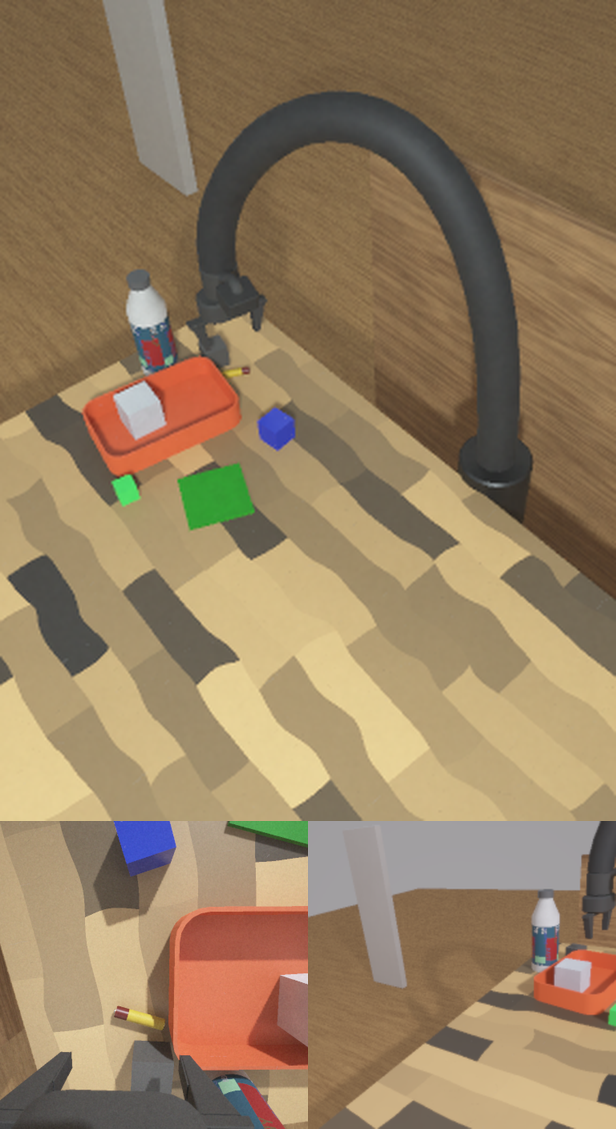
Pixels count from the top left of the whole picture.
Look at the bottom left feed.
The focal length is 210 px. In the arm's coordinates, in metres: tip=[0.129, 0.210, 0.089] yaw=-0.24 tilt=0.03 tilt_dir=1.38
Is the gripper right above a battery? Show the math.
Battery: at (140, 1017)
Spot straight below the gripper: (132, 1021)
Gap right in the picture ≈ 0.007 m
Gap up in the picture ≈ 0.008 m
Picture right, in the arm's axes = (cos(yaw), sin(yaw)) = (cos(-0.24), sin(-0.24)) = (0.971, -0.238)
Picture up, in the arm's axes = (-sin(yaw), cos(yaw)) = (0.238, 0.971)
Move = gap right × picture right + gap up × picture up = 0.007 × (0.971, -0.238) + 0.008 × (0.238, 0.971) = (0.009, 0.006) m
New position = tip + move = (0.129, 0.210) + (0.009, 0.006) = (0.138, 0.216) m
Distance to move = √(0.009² + 0.006²) = 0.011 m
Lined up (within 0.02 m)? 0.011 < 0.02, so yes
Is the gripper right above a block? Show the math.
Block: at (152, 1066)
Spot straight below the gripper: (132, 1021)
Gap right in the picture ≈ 0.018 m
Gap up in the picture ≈ -0.023 m
Picture right, in the arm's axes = (cos(yaw), sin(yaw)) = (cos(-0.24), sin(-0.24)) = (0.971, -0.238)
Picture up, in the arm's axes = (-sin(yaw), cos(yaw)) = (0.238, 0.971)
Move = gap right × picture right + gap up × picture up = 0.018 × (0.971, -0.238) + (-0.023) × (0.238, 0.971) = (0.012, -0.027) m
New position = tip + move = (0.129, 0.210) + (0.012, -0.027) = (0.141, 0.183) m
Distance to move = √(0.012² + (-0.027)²) = 0.030 m
Lined up (within 0.02 m)? 0.030 ≥ 0.02, so no
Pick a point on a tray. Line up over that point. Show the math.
Tray: at (249, 982)
Spot straight below the gripper: (132, 1021)
Gap right in the picture ≈ 0.100 m
Gap up in the picture ≈ 0.040 m
Picture right, in the arm's axes = (cos(yaw), sin(yaw)) = (cos(-0.24), sin(-0.24)) = (0.971, -0.238)
Picture up, in the arm's axes = (-sin(yaw), cos(yaw)) = (0.238, 0.971)
Move = gap right × picture right + gap up × picture up = 0.100 × (0.971, -0.238) + 0.040 × (0.238, 0.971) = (0.107, 0.015) m
New position = tip + move = (0.129, 0.210) + (0.107, 0.015) = (0.236, 0.225) m
Distance to move = √(0.107² + 0.015²) = 0.108 m
Lined up before moving (within 0.02 m)? 0.108 ≥ 0.02, so no
